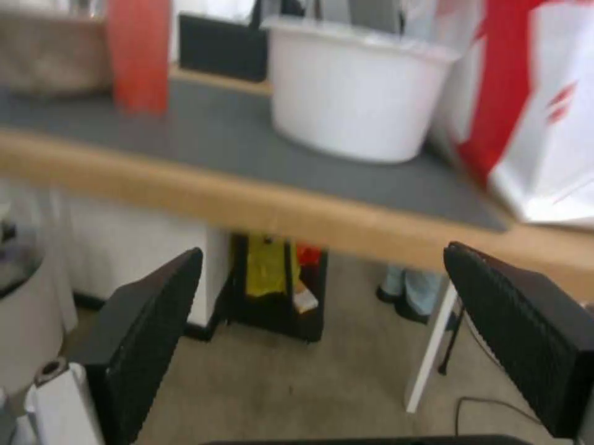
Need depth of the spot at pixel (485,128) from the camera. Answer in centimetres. 29.0 centimetres.
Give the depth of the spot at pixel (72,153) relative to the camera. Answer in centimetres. 22.7 centimetres.
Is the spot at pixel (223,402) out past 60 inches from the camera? No.
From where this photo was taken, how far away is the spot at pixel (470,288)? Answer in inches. 4.2 inches.
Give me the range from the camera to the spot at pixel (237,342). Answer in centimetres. 120.4 centimetres.
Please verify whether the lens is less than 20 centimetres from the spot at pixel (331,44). No.
